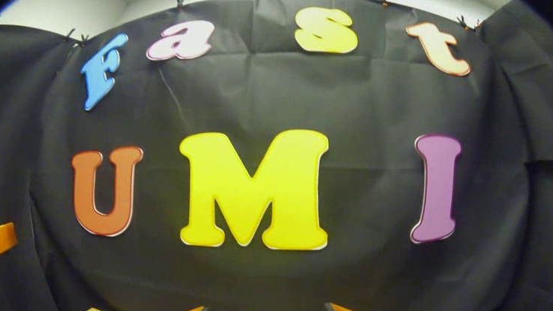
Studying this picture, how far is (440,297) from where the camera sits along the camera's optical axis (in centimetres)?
45.1

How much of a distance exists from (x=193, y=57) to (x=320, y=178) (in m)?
0.55

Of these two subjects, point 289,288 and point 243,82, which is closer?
point 289,288

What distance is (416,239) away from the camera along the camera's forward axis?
497mm

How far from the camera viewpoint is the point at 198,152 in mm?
581

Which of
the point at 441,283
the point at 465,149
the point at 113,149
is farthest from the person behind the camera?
the point at 113,149

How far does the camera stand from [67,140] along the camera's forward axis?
64.0cm

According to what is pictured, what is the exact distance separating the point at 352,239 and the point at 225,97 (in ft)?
1.71

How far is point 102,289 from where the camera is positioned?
50.9cm

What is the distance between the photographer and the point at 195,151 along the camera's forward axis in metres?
0.58

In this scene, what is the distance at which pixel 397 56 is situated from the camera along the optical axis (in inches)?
25.07

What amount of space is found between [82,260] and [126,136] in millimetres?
499

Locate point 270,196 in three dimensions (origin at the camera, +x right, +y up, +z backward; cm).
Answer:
(-1.3, -10.7, -54.4)

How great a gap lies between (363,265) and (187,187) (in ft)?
1.60

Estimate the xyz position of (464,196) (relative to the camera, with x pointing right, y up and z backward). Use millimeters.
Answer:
(524, -91, -509)

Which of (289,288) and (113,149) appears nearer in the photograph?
(289,288)

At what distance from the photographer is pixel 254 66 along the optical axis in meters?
0.65

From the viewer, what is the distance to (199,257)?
520 millimetres

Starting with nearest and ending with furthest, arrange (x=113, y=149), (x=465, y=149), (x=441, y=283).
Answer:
(x=441, y=283)
(x=465, y=149)
(x=113, y=149)

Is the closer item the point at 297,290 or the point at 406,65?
the point at 297,290

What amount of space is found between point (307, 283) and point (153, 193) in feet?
1.55

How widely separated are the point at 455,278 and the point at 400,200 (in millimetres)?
346

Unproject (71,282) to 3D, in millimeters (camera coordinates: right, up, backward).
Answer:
(-774, -479, -519)
